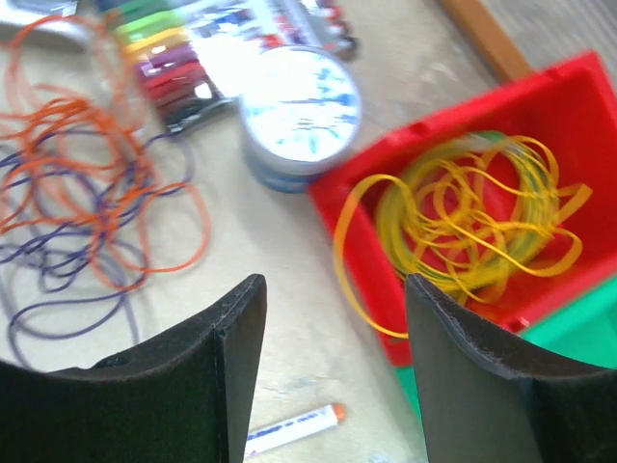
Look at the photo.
### distance camera the red bin at (602, 121)
23.3 cm

### Camera-to-spot at pixel (132, 19) range?
26.4 cm

### the depth at the spot at pixel (357, 225)?
23.6 cm

### Measure the red bin at (602, 121) to the spot at pixel (602, 313), straight line.
14.7 cm

